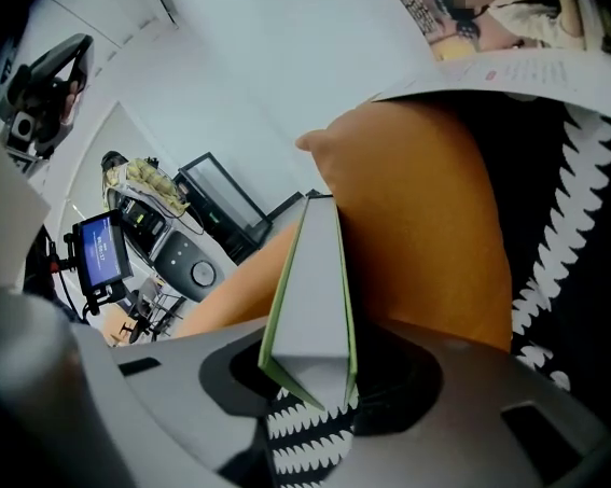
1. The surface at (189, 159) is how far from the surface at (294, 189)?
roughly 1.22 m
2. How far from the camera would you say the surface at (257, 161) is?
roughly 1.60 m
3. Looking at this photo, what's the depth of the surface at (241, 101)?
roughly 1.24 m
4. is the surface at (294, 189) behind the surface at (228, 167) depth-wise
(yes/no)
yes
